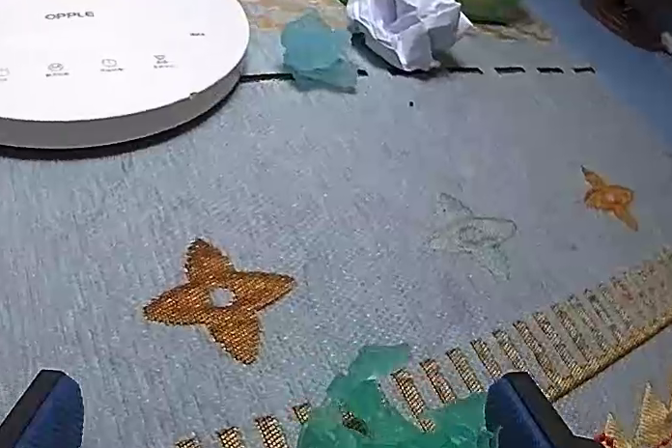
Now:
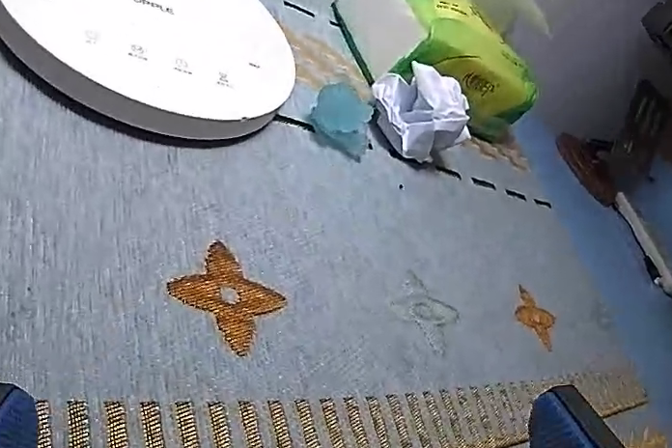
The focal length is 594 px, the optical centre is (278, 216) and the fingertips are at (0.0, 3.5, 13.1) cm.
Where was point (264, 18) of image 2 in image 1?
out of view
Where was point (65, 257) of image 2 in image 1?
[21, 317]
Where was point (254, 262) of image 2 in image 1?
[245, 248]
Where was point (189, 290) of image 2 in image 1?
[171, 307]
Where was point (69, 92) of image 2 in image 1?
out of view
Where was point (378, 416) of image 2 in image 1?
[441, 381]
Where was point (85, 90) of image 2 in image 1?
[11, 131]
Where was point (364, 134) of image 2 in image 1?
[351, 61]
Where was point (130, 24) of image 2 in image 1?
[45, 44]
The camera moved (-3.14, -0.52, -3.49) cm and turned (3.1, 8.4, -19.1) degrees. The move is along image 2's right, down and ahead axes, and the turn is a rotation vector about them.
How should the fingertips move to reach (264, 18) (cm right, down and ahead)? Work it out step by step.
Same point in image 1: out of view, so can't triangulate
Depth by eye ≈ 30.3 cm
Right of the camera ≈ -0.8 cm
Down from the camera ≈ -10.5 cm
From the fingertips = (right, down, depth) − fingertips = (-0.8, -10.5, 30.3) − (0.0, 3.5, 13.1) = (-0.8, -14.0, 17.2) cm
Would closing now pinch that exact spot? no
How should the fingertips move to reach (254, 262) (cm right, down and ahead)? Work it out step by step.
Same point in image 1: (245, 248)
Lens distortion: small
Without the rotation = (245, 248) rotated by (-3.1, -8.4, 19.1) degrees = (143, 253)
Disparity in x = 143 − 254 = -111 px
Pixels from centre = 143 − 278 = -135 px
Depth = (focal length × move right − pixels from centre × move ahead) / disparity = (594 × (-3.14) − (-135) × (-3.49)) / (-111) = (-1865.16 − 471.15) / (-111) = -2336.31 / (-111) = 21.0 cm
Right of the camera = (x − centre x) × depth / focal length = (254 − 278) × 21.0 / 594 = -0.8 cm
Down from the camera = (y − centre y) × depth / focal length = (262 − 216) × 21.0 / 594 = 1.6 cm
From the fingertips = (right, down, depth) − fingertips = (-0.8, 1.6, 21.0) − (0.0, 3.5, 13.1) = (-0.8, -1.9, 7.9) cm
Would closing now pinch that exact spot? no
